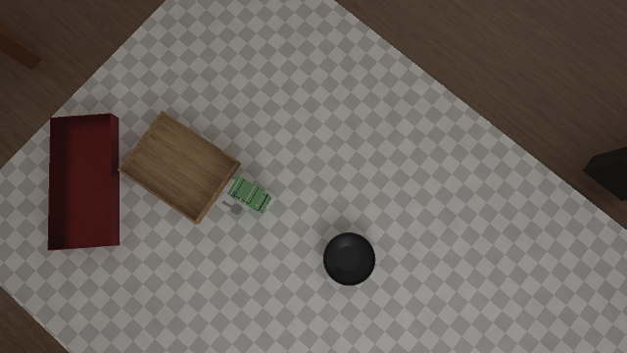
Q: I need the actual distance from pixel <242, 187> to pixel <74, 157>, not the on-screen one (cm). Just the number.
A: 48.6
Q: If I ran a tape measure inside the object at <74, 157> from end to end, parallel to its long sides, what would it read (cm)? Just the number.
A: 31.8
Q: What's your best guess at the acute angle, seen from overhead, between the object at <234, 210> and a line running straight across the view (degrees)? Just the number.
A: 28
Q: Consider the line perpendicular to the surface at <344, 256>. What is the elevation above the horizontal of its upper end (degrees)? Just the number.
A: 90
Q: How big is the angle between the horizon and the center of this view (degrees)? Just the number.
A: 82
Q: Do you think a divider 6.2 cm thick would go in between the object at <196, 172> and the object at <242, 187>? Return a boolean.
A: False
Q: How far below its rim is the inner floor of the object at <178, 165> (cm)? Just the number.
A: 2.4
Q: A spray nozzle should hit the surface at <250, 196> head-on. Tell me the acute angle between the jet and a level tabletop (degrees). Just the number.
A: 90
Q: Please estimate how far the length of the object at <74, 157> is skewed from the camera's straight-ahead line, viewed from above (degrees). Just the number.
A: 5
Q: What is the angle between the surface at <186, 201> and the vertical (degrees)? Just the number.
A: 90
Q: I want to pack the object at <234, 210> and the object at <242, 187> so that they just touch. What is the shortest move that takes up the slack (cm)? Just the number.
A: 1.0
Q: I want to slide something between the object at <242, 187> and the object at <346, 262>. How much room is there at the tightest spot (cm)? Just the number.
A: 17.4
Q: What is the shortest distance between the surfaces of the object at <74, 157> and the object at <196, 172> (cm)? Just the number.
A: 0.9
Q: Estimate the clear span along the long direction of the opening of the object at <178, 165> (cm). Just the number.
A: 22.6
